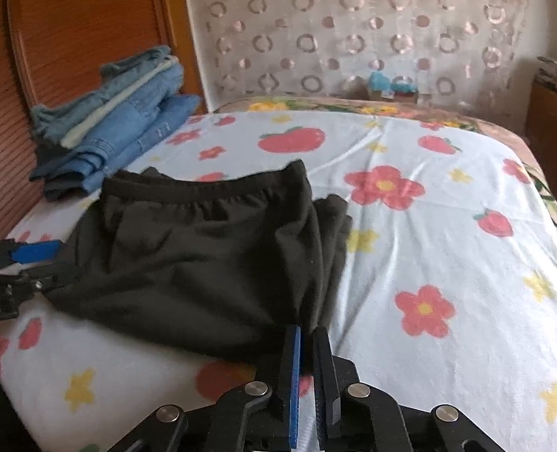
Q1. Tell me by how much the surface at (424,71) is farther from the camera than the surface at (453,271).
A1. 134.5 cm farther.

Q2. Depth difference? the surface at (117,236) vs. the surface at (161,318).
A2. About 3.8 cm.

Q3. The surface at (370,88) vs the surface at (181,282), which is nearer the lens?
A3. Pretty sure it's the surface at (181,282).

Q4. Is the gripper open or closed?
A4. The gripper at the bottom looks closed, or very nearly so.

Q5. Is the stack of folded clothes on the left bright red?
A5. No, the folded clothes on the left are blue.

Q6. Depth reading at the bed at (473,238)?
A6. Estimated at 16.7 cm.

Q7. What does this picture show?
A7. A robot gripper reaches toward a dark folded garment on a white surface patterned with flowers and strawberries, with a stack of folded blue denim to the left and part of another gripper at the left edge.

